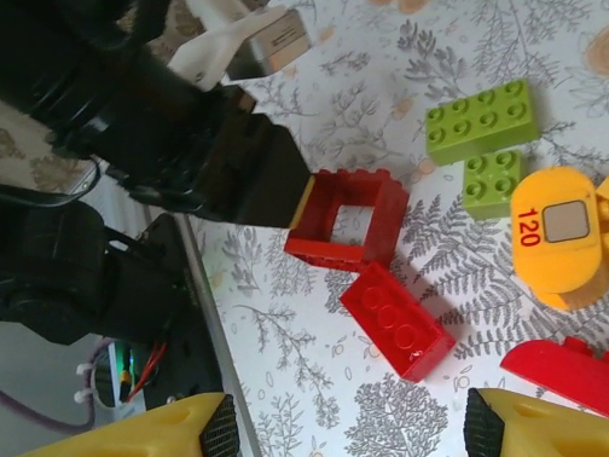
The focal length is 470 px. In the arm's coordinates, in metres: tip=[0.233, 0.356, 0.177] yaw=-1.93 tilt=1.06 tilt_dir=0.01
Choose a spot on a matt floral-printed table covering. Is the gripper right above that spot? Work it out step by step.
Matt floral-printed table covering: at (418, 27)
Where the gripper would land: (543, 455)
Offset right in the image ~ -0.026 m
Offset up in the image ~ 0.301 m
Image right, in the arm's axes = (cos(yaw), sin(yaw)) = (cos(-1.93), sin(-1.93)) = (-0.352, -0.936)
Image up, in the arm's axes = (-sin(yaw), cos(yaw)) = (0.936, -0.352)
Move = offset right * image right + offset up * image up = -0.026 * (-0.352, -0.936) + 0.301 * (0.936, -0.352) = (0.291, -0.082) m
New position = tip + move = (0.233, 0.356) + (0.291, -0.082) = (0.524, 0.274) m
Length of the move = sqrt(0.291**2 + (-0.082)**2) = 0.302 m
Lined up (within 0.02 m)? 0.302 >= 0.02, so no
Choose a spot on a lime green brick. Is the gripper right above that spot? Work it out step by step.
Lime green brick: at (488, 121)
Where the gripper would land: (543, 455)
Offset right in the image ~ 0.013 m (measured parallel to the ground, though from here the point appears left of the landing spot)
Offset up in the image ~ 0.174 m
Image right, in the arm's axes = (cos(yaw), sin(yaw)) = (cos(-1.93), sin(-1.93)) = (-0.352, -0.936)
Image up, in the arm's axes = (-sin(yaw), cos(yaw)) = (0.936, -0.352)
Move = offset right * image right + offset up * image up = 0.013 * (-0.352, -0.936) + 0.174 * (0.936, -0.352) = (0.158, -0.073) m
New position = tip + move = (0.233, 0.356) + (0.158, -0.073) = (0.391, 0.283) m
Length of the move = sqrt(0.158**2 + (-0.073)**2) = 0.174 m
Lined up (within 0.02 m)? 0.174 >= 0.02, so no
